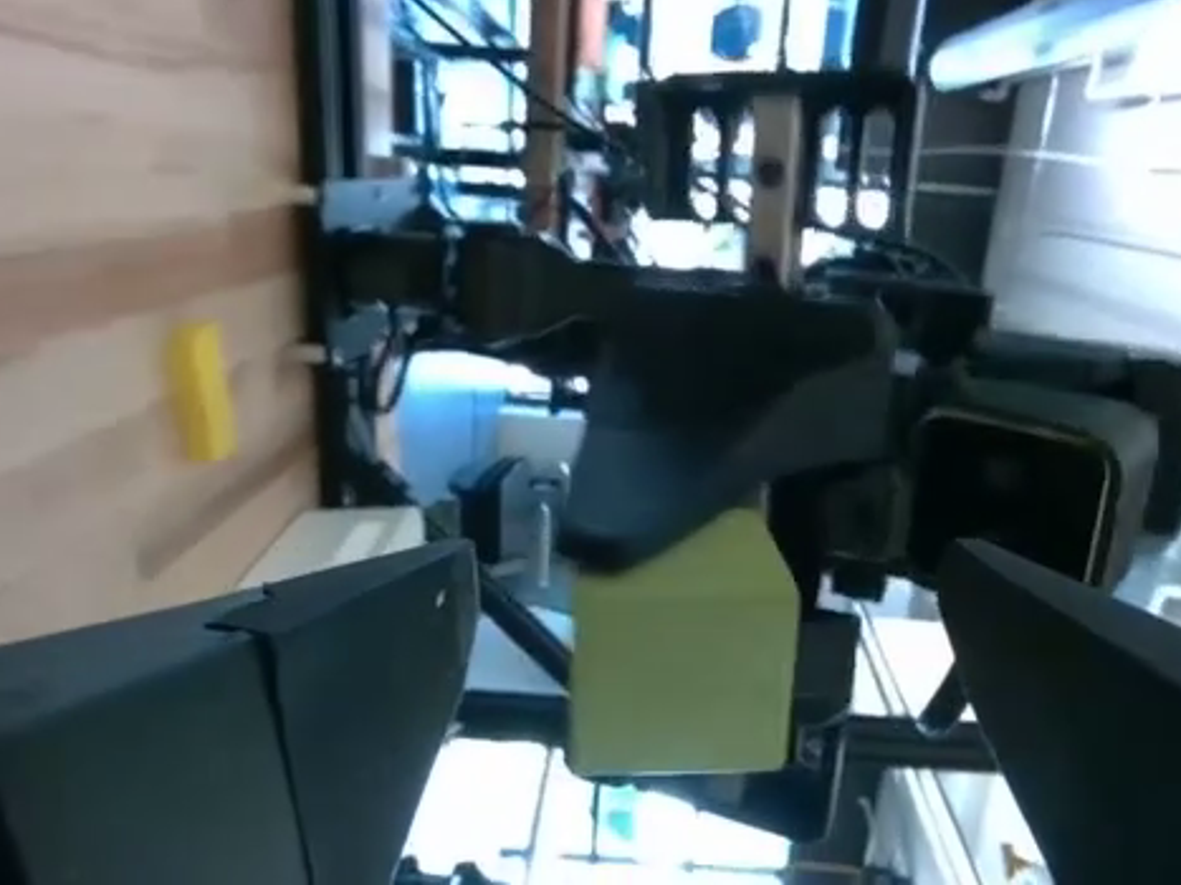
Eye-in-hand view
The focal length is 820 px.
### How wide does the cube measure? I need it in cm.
Maybe 3.0cm.

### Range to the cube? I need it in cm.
11.2cm, roughly.

